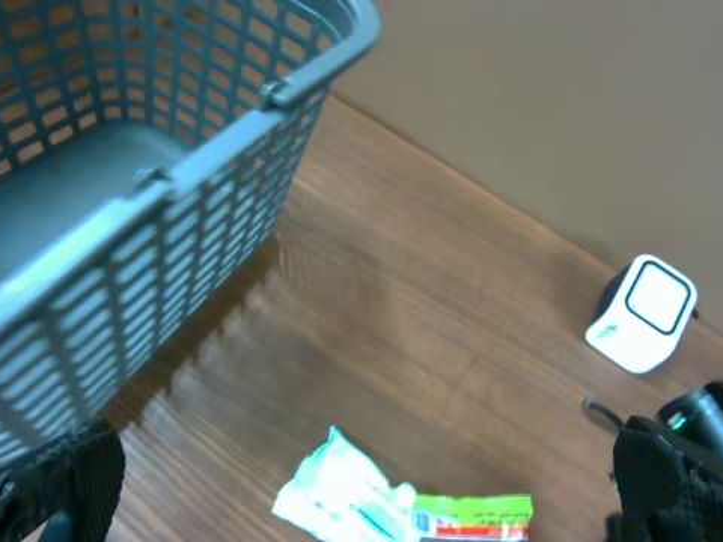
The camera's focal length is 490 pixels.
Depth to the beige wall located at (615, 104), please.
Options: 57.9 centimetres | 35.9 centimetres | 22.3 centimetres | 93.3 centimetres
57.9 centimetres
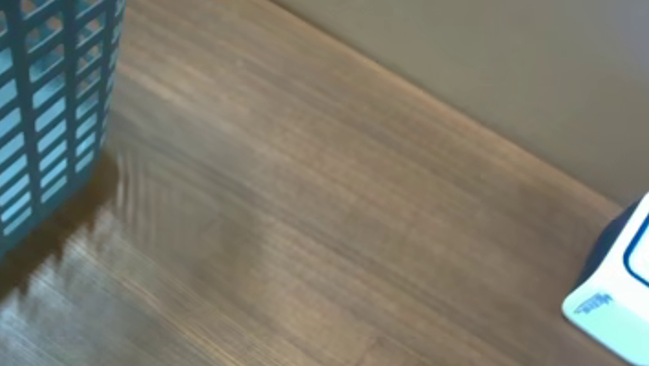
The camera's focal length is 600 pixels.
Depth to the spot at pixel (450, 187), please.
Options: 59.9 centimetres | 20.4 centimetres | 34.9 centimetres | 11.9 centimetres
59.9 centimetres
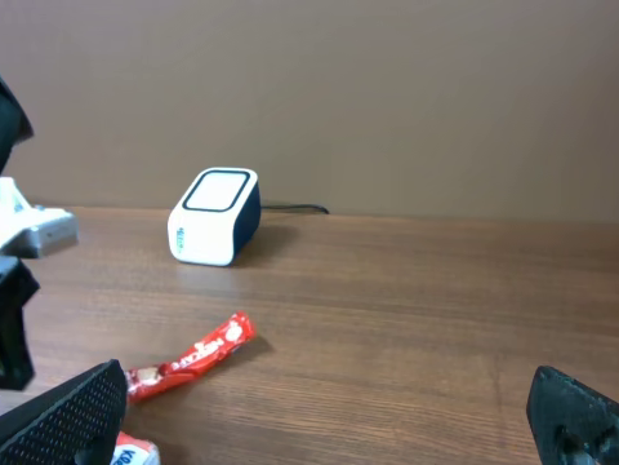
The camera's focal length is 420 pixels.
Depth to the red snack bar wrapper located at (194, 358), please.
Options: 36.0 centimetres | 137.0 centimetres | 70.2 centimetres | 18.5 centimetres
36.0 centimetres
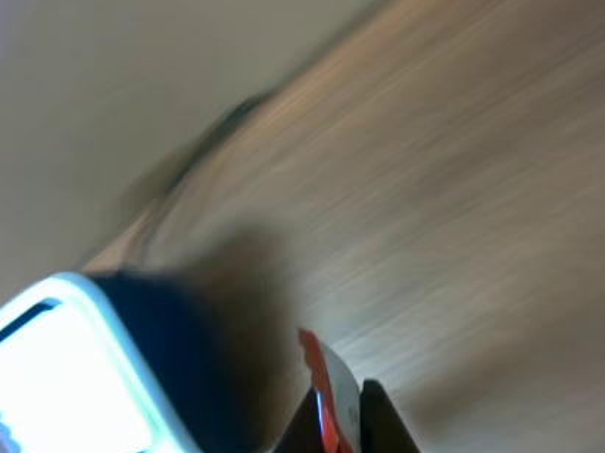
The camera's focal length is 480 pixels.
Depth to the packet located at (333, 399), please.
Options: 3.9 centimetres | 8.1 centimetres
8.1 centimetres
